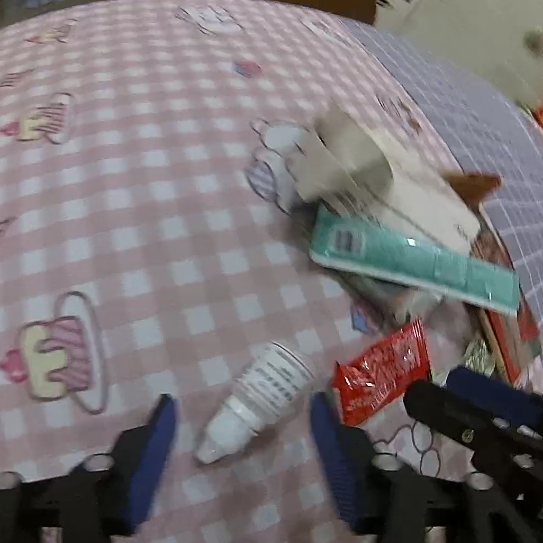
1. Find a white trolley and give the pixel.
No white trolley in view.
2. Point to a pink checked tablecloth.
[82, 203]
3. Where in the image do you see a small white bottle, and how far from the camera (in meters)?
[262, 399], 0.133 m
